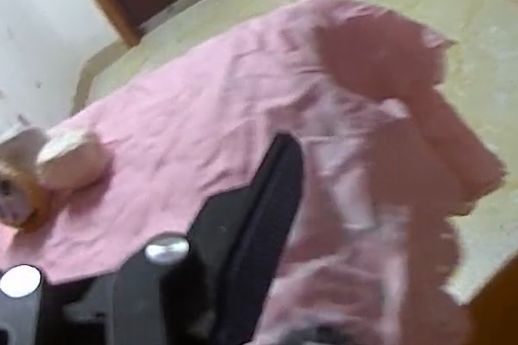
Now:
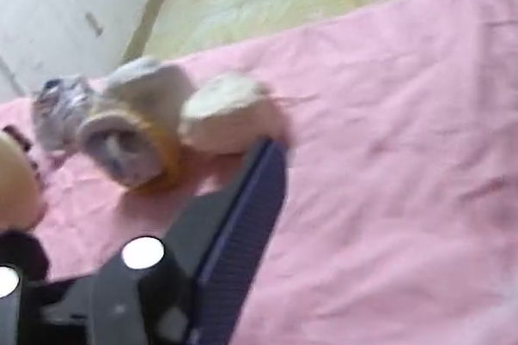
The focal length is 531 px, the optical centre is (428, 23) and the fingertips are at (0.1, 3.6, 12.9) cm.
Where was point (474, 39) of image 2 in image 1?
[224, 69]
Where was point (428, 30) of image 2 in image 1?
[201, 69]
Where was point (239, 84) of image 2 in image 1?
[75, 133]
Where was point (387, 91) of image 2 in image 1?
[170, 120]
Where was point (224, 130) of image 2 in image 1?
[63, 169]
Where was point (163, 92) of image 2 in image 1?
[26, 148]
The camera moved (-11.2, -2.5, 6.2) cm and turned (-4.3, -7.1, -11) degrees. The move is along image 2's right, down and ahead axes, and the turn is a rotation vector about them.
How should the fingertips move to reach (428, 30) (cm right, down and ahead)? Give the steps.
Same point in image 1: (201, 69)
Lens distortion: too large to triangulate
Depth by eye ≈ 29.4 cm
Right of the camera = (x − centre x) × depth ÷ focal length = (428 − 428) × 29.4 ÷ 531 = 0.0 cm
Down from the camera = (y − centre y) × depth ÷ focal length = (30 − 23) × 29.4 ÷ 531 = 0.4 cm
Offset = (right, down, depth) − fingertips = (0.0, 0.4, 29.4) − (0.1, 3.6, 12.9) = (-0.1, -3.2, 16.5) cm
If I closed now, would that point be between the fingertips? no
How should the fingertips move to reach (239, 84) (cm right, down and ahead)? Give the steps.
Same point in image 1: (75, 133)
Lens distortion: too large to triangulate
Depth by eye ≈ 27.2 cm
Right of the camera ≈ -10.2 cm
Down from the camera ≈ 3.3 cm
Offset = (right, down, depth) − fingertips = (-10.2, 3.3, 27.2) − (0.1, 3.6, 12.9) = (-10.3, -0.3, 14.3) cm
If I closed now, would that point be between the fingertips? no
